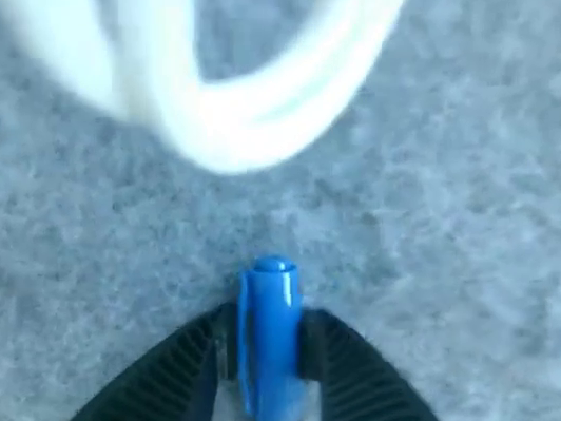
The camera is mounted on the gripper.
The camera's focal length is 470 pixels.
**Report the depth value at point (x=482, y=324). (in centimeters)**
12.0 cm

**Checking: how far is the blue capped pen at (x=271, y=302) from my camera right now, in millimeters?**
106 mm

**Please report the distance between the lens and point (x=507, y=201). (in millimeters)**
117 mm

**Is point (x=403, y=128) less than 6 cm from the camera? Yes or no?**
No

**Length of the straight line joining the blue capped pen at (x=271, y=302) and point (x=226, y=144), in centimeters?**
3.9 cm

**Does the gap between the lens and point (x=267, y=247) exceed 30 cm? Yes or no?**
No

